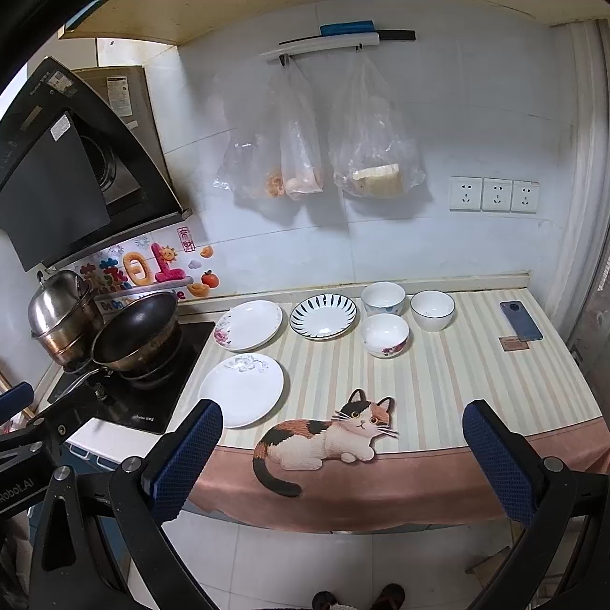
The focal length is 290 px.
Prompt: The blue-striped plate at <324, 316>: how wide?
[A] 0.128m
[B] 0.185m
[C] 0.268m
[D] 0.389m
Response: [B] 0.185m

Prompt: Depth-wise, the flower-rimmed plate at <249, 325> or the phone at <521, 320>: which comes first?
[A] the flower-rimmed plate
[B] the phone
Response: [B] the phone

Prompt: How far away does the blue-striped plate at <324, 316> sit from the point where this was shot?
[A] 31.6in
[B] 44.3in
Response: [A] 31.6in

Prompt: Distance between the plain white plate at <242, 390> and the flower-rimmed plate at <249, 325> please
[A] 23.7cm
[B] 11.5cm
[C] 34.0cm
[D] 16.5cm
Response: [A] 23.7cm

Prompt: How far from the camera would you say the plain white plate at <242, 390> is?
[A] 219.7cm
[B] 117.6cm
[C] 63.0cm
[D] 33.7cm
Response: [C] 63.0cm

